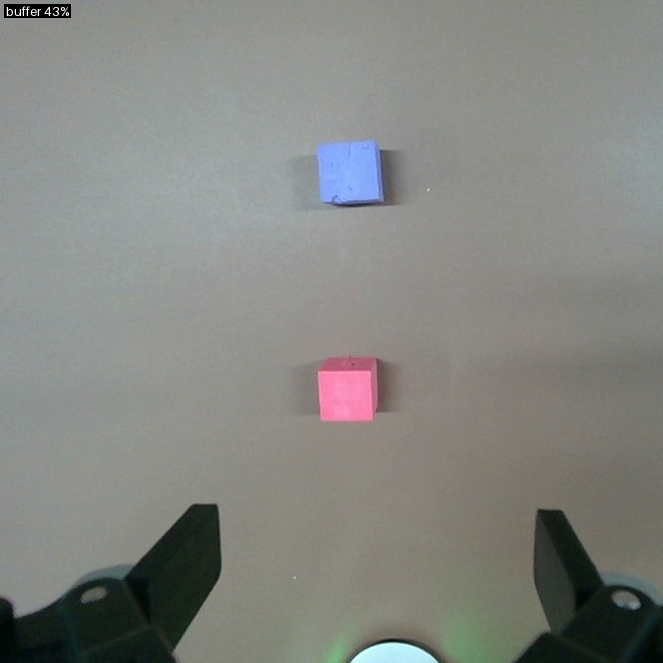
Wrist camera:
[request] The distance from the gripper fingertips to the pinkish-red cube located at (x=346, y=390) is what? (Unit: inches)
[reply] 17.4 inches.
